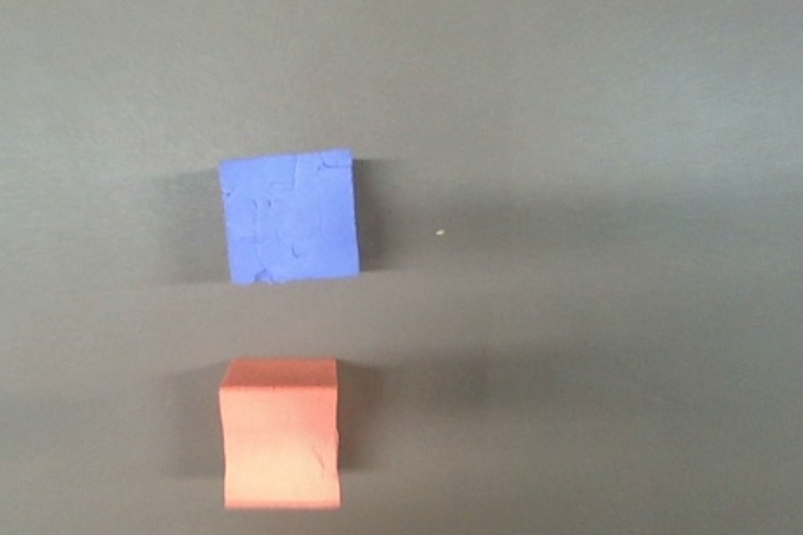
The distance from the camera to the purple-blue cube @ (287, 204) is 0.31 m.
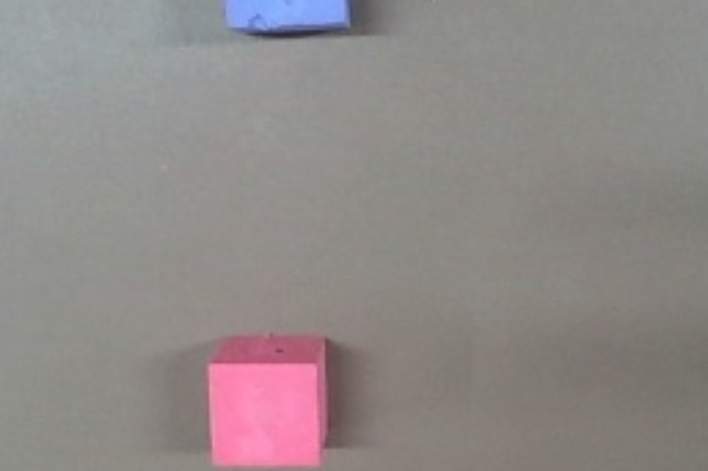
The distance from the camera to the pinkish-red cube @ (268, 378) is 0.58 m.
